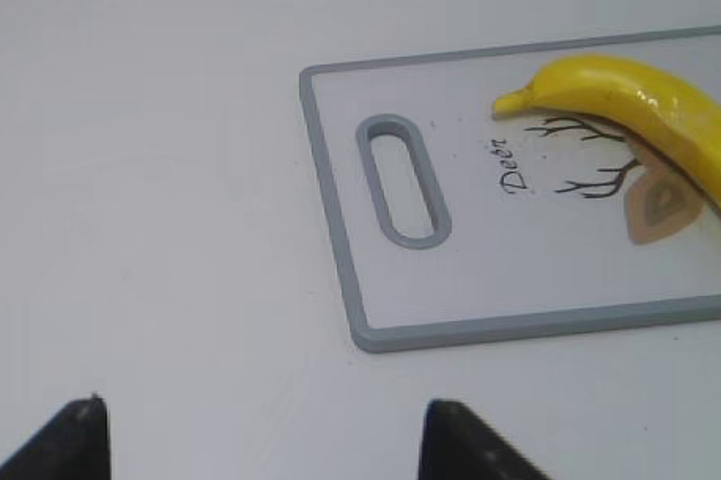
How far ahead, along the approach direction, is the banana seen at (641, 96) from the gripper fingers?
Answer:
roughly 363mm
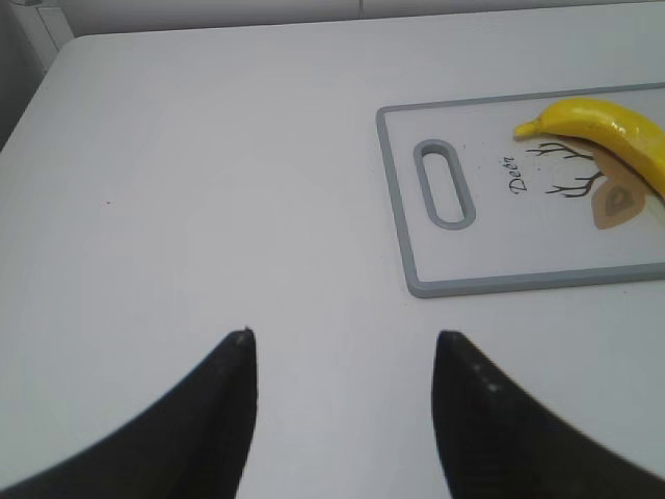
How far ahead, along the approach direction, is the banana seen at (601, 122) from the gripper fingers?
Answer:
roughly 363mm
